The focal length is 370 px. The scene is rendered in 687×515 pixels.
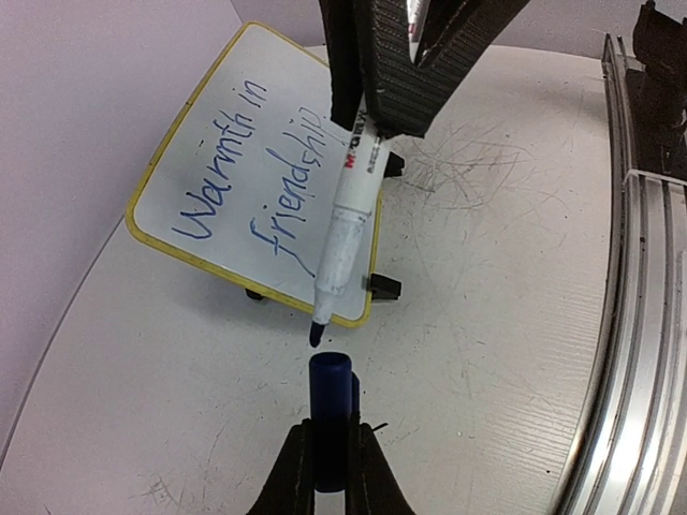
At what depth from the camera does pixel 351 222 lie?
0.084m

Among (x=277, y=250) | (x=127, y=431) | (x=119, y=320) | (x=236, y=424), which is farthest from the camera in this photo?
(x=119, y=320)

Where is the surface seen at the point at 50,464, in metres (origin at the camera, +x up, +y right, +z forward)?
(-0.317, -0.421, 0.363)

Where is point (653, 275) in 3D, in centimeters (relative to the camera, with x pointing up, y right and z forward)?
(-2.2, 29.1, 24.5)

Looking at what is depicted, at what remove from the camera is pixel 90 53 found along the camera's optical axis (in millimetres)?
469

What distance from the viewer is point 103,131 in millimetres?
541

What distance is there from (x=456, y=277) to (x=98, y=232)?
0.611 meters

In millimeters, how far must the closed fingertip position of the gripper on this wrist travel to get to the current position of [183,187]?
204

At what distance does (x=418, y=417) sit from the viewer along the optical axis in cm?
27.6

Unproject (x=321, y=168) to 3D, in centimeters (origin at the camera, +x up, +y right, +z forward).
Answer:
(7.6, -1.2, 33.5)

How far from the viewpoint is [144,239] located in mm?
211

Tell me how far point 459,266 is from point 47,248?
639mm

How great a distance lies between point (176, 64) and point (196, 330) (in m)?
0.543

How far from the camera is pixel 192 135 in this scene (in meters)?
0.256

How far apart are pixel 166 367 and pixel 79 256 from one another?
34.4 cm

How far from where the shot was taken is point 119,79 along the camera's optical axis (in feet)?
1.757

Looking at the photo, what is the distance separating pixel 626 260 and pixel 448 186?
0.676 ft

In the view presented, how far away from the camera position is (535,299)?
0.957 feet

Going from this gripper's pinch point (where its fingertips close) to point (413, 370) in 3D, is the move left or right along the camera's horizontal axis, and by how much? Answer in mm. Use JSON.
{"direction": "right", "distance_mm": 68}

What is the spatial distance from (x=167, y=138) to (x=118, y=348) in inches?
13.02

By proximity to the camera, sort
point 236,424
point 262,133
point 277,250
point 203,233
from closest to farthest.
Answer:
1. point 203,233
2. point 277,250
3. point 262,133
4. point 236,424

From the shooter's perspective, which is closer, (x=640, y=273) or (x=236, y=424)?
(x=640, y=273)

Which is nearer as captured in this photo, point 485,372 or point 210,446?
point 485,372

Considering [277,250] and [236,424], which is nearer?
[277,250]

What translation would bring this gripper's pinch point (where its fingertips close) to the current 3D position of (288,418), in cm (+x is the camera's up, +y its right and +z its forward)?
(-10.3, -4.3, 21.8)

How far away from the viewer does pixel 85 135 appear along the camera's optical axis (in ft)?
1.684

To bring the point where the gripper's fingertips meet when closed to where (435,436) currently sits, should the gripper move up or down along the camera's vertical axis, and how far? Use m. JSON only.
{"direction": "down", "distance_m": 0.098}
